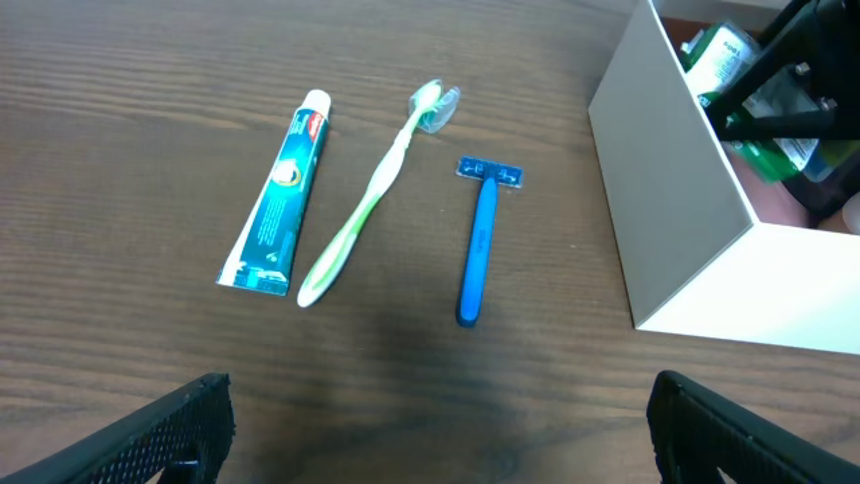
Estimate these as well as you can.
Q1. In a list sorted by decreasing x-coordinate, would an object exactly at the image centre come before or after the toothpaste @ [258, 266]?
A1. before

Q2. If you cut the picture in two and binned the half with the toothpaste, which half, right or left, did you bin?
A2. left

